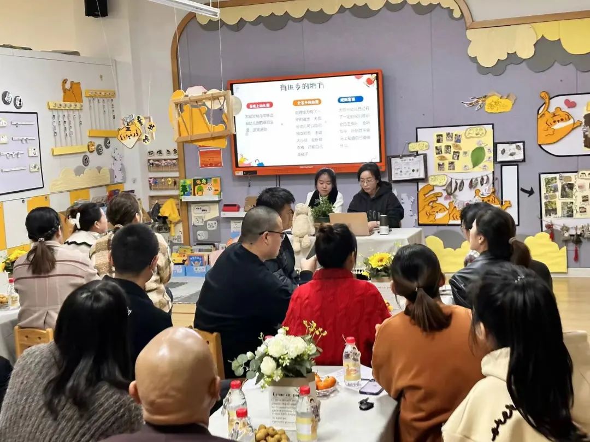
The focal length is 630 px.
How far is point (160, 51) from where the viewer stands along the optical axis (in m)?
8.23

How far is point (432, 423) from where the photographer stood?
239 centimetres

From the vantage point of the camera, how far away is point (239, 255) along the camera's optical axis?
331 centimetres

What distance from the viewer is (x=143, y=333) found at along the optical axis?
289 cm

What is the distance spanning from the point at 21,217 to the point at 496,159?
5.13m

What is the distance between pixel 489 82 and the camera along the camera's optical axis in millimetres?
7035

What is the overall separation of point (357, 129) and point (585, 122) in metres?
2.47

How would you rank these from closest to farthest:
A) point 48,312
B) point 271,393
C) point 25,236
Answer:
point 271,393 < point 48,312 < point 25,236

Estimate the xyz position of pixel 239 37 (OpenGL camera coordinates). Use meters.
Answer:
(-0.70, 2.29, -7.90)

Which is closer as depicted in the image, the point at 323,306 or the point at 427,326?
the point at 427,326

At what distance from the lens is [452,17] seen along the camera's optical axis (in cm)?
707

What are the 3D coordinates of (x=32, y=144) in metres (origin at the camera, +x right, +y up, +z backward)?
(-2.77, 0.81, -6.70)

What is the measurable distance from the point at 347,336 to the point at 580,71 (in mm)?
5191

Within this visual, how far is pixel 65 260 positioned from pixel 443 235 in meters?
4.67

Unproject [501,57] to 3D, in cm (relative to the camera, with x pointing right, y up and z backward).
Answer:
(226, 179, -693)

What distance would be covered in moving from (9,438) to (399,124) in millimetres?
6119

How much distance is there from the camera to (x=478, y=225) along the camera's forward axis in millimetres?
3229

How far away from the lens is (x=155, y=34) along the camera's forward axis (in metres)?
8.21

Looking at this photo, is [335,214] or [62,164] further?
[62,164]

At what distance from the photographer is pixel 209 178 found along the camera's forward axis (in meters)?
8.20

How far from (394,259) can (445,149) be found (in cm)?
500

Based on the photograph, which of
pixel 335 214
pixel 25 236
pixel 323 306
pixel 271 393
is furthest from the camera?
pixel 25 236

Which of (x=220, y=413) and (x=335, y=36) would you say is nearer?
(x=220, y=413)
